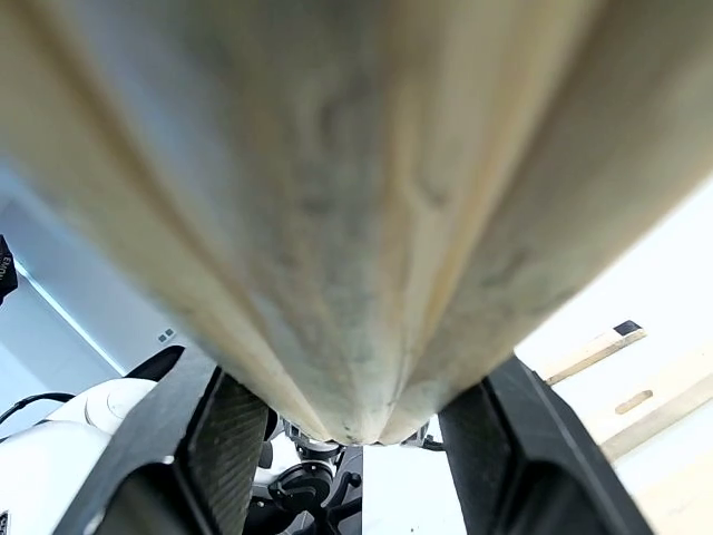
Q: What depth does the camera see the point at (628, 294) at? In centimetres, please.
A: 41.8
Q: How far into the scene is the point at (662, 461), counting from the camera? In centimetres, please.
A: 25.5
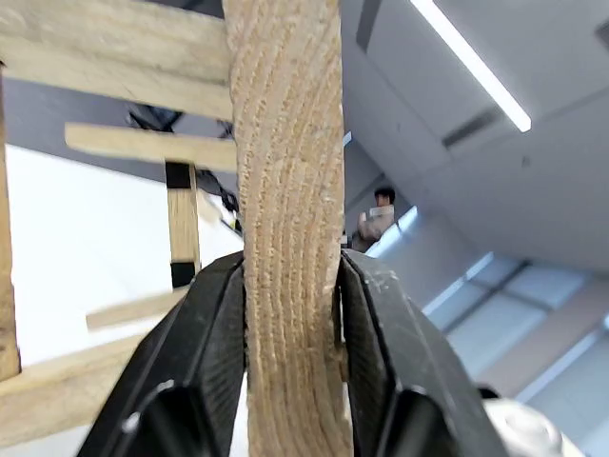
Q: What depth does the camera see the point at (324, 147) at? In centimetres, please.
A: 8.0
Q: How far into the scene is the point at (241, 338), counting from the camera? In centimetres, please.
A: 7.6
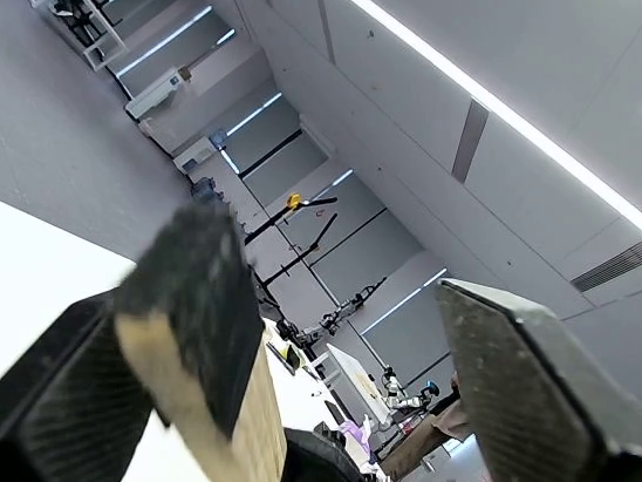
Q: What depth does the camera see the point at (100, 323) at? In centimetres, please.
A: 5.9
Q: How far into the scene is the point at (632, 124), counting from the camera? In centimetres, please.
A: 172.3
